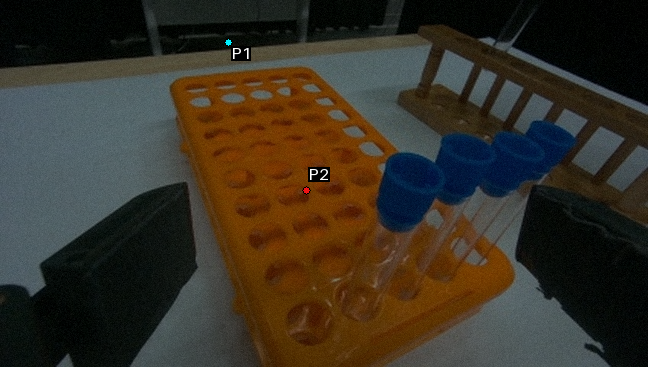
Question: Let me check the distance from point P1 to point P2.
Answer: About 2.125 metres, straight-line.

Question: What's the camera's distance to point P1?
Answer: Roughly 2.032 metres from the viewpoint.

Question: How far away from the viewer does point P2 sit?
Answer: It's about 0.185 metres away.

